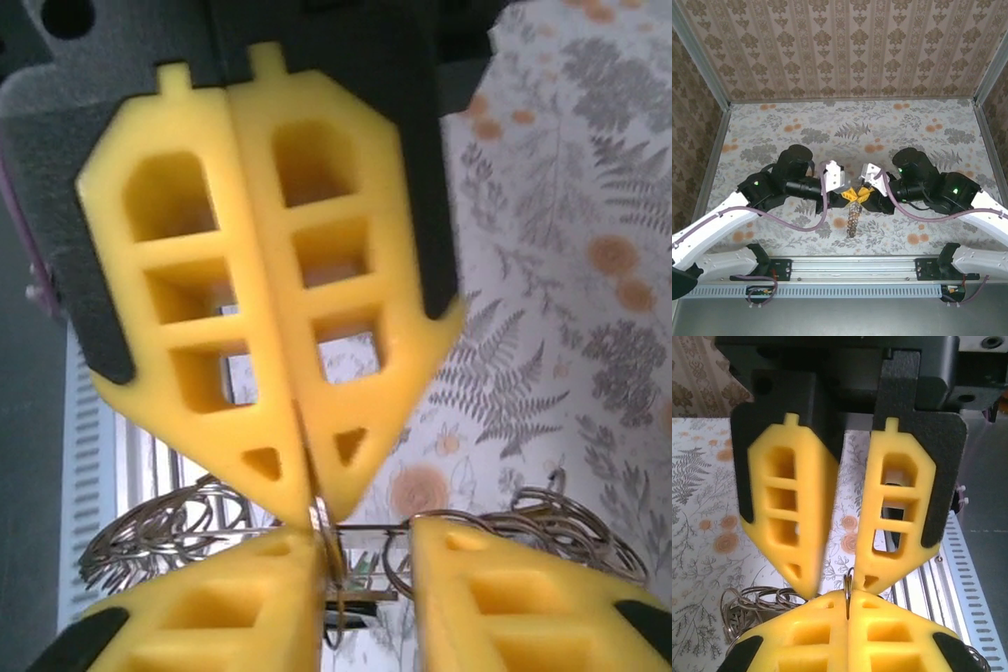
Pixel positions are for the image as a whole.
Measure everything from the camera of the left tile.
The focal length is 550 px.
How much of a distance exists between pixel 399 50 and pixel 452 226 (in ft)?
0.073

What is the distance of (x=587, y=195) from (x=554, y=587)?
470 mm

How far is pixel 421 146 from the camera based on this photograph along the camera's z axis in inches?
2.68

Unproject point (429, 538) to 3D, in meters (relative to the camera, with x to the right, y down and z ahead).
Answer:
(0.014, 0.030, 0.081)

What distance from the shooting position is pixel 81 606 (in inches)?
14.21

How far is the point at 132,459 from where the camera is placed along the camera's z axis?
0.405 m

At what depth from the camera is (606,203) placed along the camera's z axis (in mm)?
460

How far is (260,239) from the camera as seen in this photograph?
7.0cm

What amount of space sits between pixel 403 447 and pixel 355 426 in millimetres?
314

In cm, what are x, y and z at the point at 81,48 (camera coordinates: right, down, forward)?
(-2.9, -3.3, 6.3)

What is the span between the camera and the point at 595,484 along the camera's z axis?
352 millimetres

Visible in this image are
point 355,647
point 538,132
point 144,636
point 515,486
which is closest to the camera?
point 144,636

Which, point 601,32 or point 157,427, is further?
point 601,32

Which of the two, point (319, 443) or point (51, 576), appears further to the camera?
point (51, 576)

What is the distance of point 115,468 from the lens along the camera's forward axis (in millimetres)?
404

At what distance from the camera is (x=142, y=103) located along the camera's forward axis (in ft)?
0.212

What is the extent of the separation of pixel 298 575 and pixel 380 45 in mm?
67

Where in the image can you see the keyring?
(326,527)
